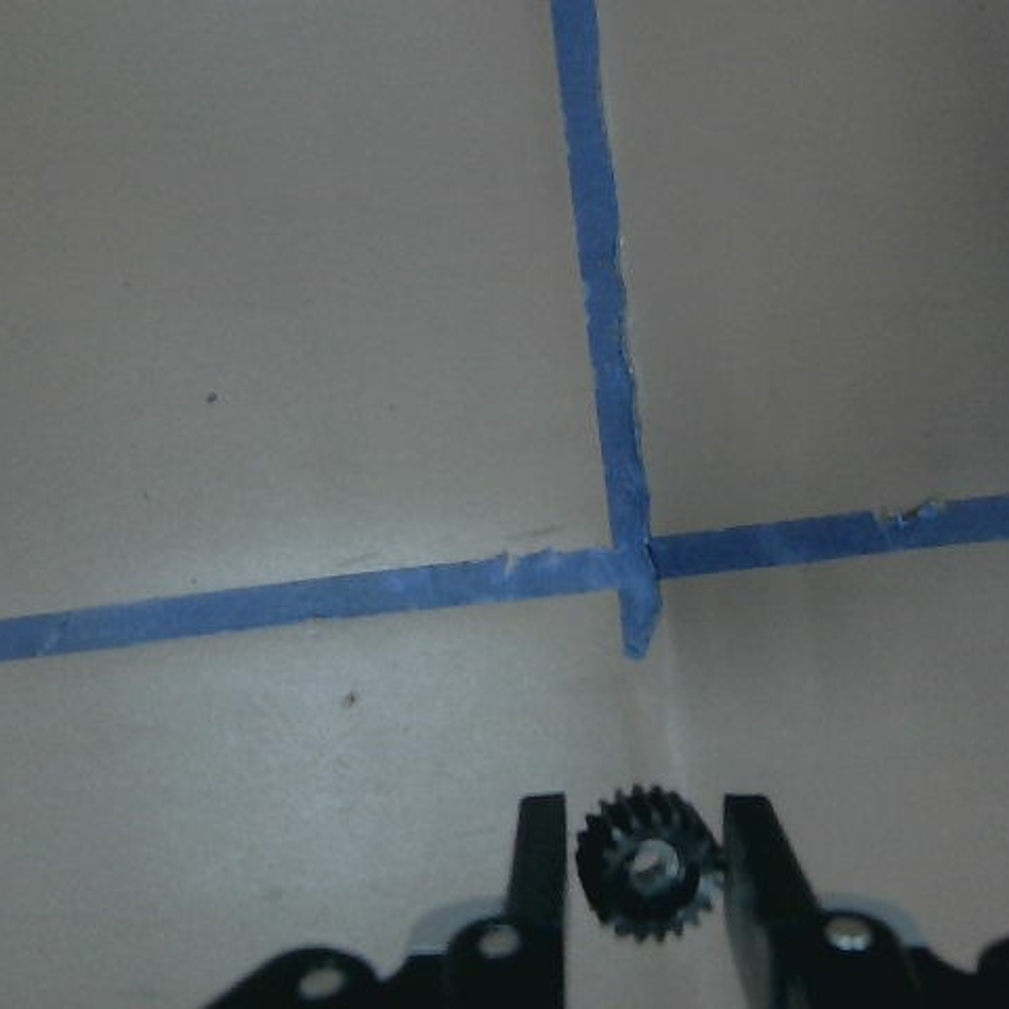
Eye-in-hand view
To grasp the small black toothed gear, what opening width is needed?
Answer: 2.2 centimeters.
Please tell me the depth of the small black toothed gear as seen from the camera.
Answer: 15.3 centimeters.
